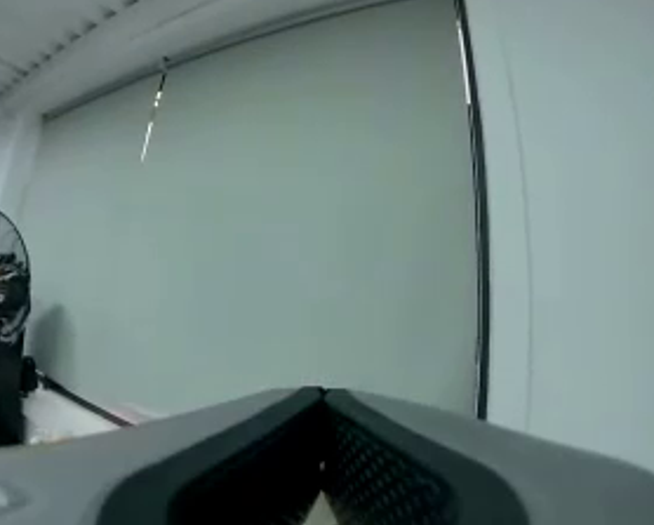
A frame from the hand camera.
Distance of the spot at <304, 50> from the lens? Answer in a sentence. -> I'd say 4.7 feet.
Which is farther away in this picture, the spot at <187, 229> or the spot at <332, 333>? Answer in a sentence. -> That's the spot at <187, 229>.
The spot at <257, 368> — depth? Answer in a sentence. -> The depth is 4.4 feet.
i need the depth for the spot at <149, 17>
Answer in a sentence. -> The spot at <149, 17> sits about 5.2 feet away.
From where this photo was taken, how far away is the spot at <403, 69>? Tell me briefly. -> Looks like 4.0 feet.
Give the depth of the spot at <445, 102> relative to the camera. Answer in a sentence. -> It's 3.8 feet away.
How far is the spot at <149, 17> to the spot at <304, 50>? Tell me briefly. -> Roughly 3.2 feet in a straight line.
